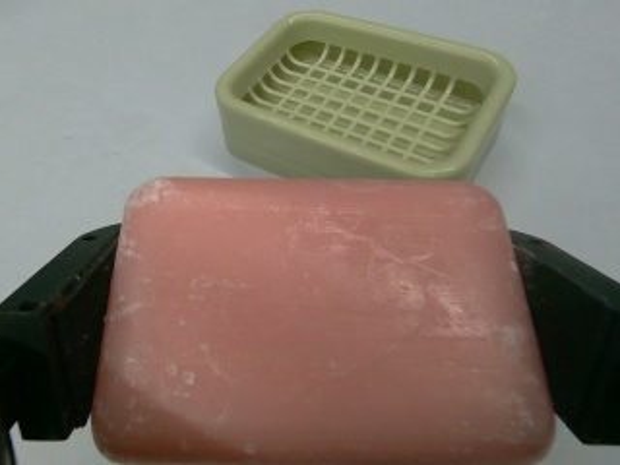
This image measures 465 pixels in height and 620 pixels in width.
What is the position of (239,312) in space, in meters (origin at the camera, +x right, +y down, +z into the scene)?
(-0.012, 0.013, 0.068)

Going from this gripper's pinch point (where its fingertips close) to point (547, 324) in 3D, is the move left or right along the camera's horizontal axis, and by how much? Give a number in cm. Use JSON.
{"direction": "right", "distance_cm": 4.4}

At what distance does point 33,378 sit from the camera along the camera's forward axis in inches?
2.36

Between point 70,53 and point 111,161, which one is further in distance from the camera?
point 70,53

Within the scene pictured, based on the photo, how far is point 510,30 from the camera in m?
0.258

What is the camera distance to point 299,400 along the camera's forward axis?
0.063 m

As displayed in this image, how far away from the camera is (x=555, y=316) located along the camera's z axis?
0.077m

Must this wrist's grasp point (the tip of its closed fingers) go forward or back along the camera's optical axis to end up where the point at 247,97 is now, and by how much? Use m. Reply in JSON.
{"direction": "forward", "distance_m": 0.097}

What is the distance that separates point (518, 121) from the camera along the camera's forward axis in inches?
8.56

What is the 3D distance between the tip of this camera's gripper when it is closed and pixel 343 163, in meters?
0.074

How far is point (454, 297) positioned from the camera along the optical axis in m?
0.072

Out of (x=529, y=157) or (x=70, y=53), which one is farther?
(x=70, y=53)

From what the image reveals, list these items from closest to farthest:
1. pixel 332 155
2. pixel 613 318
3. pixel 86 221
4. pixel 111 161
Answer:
1. pixel 613 318
2. pixel 332 155
3. pixel 86 221
4. pixel 111 161

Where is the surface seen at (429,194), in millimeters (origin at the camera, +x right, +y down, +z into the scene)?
(22, -7, 82)

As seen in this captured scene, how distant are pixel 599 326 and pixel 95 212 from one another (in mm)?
203

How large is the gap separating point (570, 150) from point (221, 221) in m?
0.192

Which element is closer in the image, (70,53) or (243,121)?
(243,121)

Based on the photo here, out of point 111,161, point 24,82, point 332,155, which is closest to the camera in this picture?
point 332,155

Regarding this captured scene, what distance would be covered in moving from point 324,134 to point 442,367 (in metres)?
0.126

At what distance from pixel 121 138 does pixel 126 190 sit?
0.040 meters

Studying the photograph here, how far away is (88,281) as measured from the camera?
0.069 m

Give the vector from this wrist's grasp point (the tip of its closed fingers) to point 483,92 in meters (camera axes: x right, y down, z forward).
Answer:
(0.080, -0.070, 0.086)

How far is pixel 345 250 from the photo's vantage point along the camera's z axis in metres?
0.074

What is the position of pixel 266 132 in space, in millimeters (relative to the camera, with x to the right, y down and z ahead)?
(-20, -45, 187)

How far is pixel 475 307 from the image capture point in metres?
0.072

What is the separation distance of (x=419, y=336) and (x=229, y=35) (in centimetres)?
26.3

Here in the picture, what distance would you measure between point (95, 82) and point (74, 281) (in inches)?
9.48
